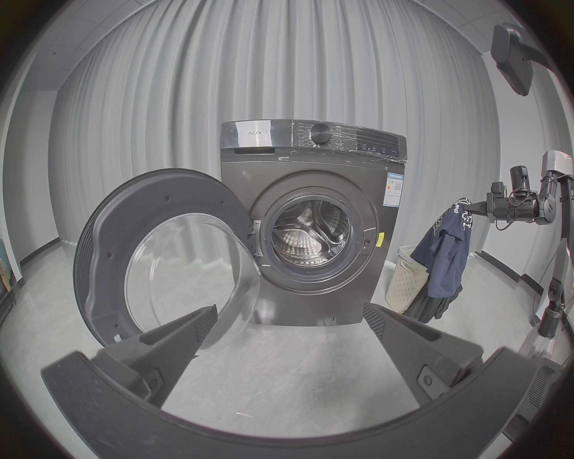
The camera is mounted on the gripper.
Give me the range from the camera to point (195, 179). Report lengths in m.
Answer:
I'd say 0.266 m.
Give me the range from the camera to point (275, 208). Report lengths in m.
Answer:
I'd say 0.487 m.
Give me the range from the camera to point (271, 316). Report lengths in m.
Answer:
I'd say 0.652 m.
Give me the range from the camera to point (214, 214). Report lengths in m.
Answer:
I'd say 0.327 m.
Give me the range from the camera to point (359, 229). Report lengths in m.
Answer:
I'd say 0.501 m.
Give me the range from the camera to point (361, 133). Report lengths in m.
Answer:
I'd say 0.389 m.
